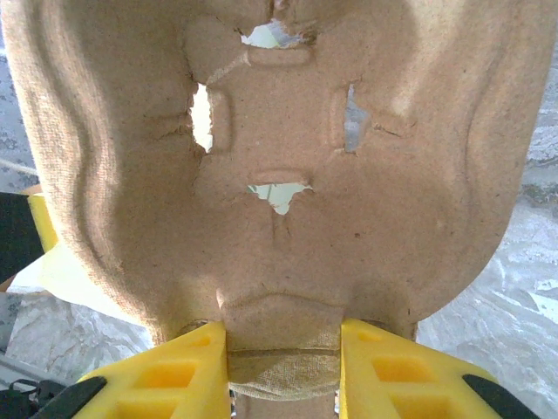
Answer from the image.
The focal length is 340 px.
### Range to the spot at (473, 249) (meters)? Leave out the unit.
0.081

### Which has more distance from the camera: the spot at (472, 53) or the spot at (472, 284)?
spot at (472, 284)

### What's the distance between the spot at (472, 53) and the spot at (117, 17) (meters)? Leave out the unit.
0.074

### Camera distance of the spot at (448, 367) (meters)? Leave out the unit.
0.066

### Let me know the depth of the spot at (117, 17). Report lengths in meters. Leave out the unit.
0.070

### What's the camera depth reading for the spot at (521, 231) (meters)? Leave out the unit.
0.331

